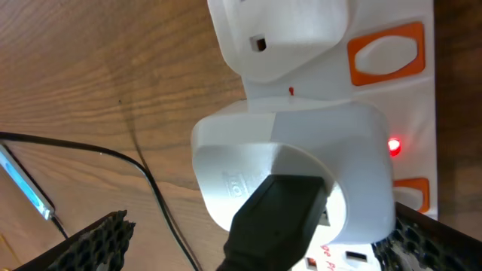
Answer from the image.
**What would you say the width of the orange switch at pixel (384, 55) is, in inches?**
Just about 0.6 in.

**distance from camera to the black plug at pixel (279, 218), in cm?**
Estimated at 5.2 cm.

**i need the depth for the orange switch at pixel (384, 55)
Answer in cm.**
It's about 7.7 cm away.

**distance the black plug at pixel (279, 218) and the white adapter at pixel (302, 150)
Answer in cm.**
Roughly 2.1 cm.

